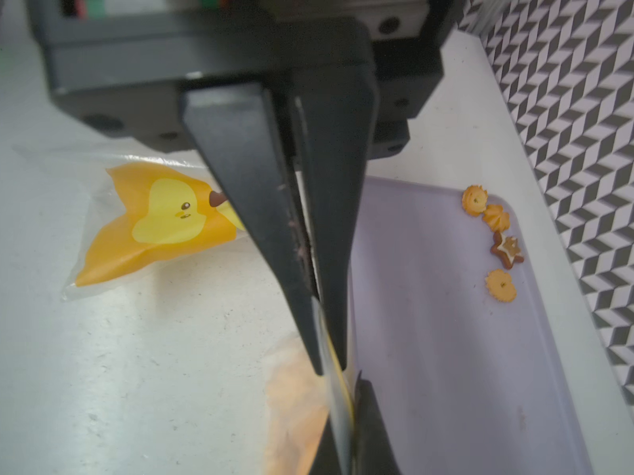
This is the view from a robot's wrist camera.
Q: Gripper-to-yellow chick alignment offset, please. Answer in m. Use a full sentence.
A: Depth aside, aligning with the yellow chick needs a move of 0.135 m left and 0.009 m up.
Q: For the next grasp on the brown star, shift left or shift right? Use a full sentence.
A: To line up with the brown star, the gripper must shift right.
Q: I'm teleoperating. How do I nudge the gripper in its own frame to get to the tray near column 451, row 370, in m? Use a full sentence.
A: Measured from the fingertips in the gripper's frame, the tray near column 451, row 370 lies 0.136 m right, 0.166 m down and 0.149 m forward.
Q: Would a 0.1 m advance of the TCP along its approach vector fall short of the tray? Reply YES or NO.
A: YES
